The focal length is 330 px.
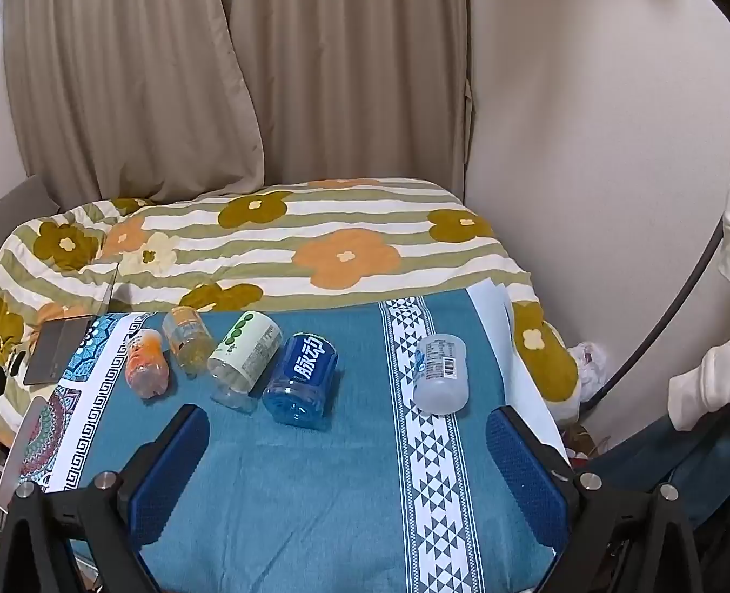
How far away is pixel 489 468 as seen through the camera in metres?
0.297

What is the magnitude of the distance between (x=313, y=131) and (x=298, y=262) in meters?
0.776

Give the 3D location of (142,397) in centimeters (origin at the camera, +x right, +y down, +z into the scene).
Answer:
(-28.3, 12.6, 33.9)

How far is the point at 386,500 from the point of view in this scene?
0.278m

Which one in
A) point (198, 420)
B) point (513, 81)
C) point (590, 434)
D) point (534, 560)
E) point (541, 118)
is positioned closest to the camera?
point (198, 420)

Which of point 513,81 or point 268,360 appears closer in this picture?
point 268,360

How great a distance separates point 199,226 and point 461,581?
121.6 centimetres

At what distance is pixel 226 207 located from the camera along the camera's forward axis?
45.24 inches

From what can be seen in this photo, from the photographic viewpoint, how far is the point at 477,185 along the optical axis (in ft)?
4.367

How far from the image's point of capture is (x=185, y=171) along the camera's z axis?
1.289m

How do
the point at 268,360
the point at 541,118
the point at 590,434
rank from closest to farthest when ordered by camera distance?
the point at 268,360 → the point at 590,434 → the point at 541,118

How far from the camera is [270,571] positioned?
0.702 ft

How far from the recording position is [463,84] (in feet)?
3.812

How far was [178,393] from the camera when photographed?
365 mm

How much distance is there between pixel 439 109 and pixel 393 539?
155.1 cm

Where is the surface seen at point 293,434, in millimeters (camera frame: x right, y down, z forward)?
(-77, 150, 333)

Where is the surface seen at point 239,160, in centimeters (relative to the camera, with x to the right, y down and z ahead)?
(-53.2, -59.2, 127.4)

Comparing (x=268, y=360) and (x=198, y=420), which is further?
(x=268, y=360)

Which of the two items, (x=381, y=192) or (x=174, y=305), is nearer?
(x=174, y=305)

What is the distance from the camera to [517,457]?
8.3 cm

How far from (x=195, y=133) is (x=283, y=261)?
0.838m

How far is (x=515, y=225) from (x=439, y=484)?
103.3cm

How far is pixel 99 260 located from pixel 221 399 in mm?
1075
